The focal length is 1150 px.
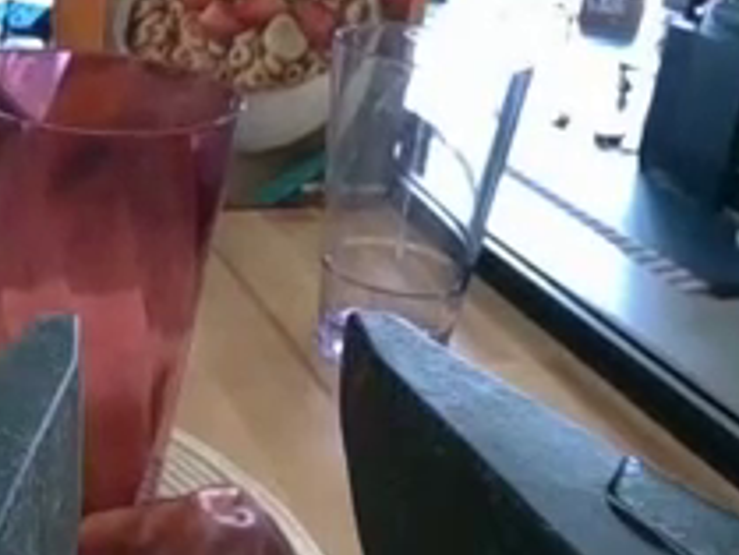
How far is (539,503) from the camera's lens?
74mm

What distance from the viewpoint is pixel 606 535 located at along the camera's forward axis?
70 mm

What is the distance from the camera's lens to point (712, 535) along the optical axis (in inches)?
2.82

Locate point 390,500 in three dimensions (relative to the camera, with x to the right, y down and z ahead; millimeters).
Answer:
(1, 17, 95)

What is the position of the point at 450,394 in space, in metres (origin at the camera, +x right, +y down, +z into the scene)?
(0.006, 0.009, 0.089)

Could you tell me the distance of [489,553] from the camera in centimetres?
7.9

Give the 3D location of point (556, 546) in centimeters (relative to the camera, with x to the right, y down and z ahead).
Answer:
(1.0, 1.5, 7.0)

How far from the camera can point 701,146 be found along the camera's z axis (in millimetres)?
3002

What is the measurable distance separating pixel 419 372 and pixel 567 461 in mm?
17

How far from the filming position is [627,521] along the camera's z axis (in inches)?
2.85

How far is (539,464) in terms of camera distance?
7.9 cm

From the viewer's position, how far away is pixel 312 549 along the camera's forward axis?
1.011ft

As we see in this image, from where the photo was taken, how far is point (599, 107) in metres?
3.30
